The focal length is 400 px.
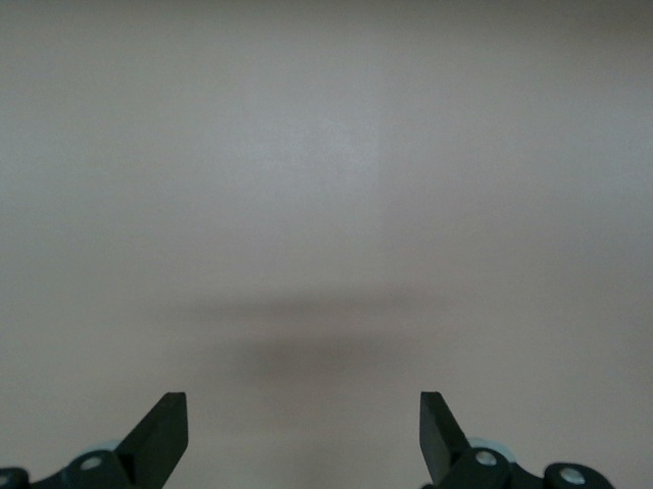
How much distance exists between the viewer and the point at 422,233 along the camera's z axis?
588 mm

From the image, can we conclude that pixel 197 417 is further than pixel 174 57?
Yes

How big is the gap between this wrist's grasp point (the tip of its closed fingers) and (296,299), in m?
0.427

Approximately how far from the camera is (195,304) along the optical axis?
583mm

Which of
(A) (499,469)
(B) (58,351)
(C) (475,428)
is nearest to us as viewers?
(A) (499,469)

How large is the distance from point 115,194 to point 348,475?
554 mm

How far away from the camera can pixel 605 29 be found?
0.567 meters

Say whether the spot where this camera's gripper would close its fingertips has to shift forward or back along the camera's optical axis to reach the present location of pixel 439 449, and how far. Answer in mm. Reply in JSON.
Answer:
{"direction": "back", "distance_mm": 42}

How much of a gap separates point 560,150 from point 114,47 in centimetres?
65.4

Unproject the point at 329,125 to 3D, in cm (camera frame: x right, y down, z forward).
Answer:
(-0.1, -17.6, 56.5)

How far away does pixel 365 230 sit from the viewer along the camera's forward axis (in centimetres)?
58.3

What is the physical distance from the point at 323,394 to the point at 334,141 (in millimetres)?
382

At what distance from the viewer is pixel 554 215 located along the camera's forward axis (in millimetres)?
594

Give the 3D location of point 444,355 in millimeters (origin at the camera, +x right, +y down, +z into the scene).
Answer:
(177, 164, 609)

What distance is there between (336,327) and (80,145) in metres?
0.450

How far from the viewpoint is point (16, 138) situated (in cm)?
54.6

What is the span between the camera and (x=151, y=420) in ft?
0.410

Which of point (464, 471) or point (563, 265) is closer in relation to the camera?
point (464, 471)

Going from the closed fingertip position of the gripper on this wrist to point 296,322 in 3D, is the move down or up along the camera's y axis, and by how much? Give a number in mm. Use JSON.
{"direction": "down", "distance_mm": 48}

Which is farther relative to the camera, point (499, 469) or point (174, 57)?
point (174, 57)

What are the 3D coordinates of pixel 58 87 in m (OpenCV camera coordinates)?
(-0.375, -0.224, 0.542)

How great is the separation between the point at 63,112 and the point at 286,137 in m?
0.310

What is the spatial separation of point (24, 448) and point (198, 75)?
24.03 inches

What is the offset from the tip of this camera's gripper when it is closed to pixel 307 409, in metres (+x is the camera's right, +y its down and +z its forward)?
(-0.024, 0.185, 0.444)

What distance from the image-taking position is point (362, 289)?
1.944 feet

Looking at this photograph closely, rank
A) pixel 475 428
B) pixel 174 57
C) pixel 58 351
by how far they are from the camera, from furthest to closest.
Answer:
pixel 475 428, pixel 58 351, pixel 174 57

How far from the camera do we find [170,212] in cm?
56.8
